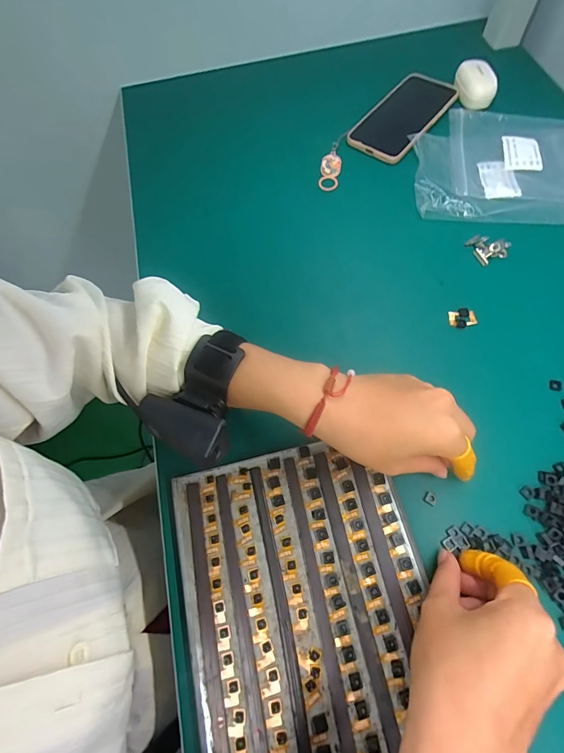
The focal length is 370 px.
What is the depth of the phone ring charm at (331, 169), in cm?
45.8
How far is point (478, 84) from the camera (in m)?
0.469
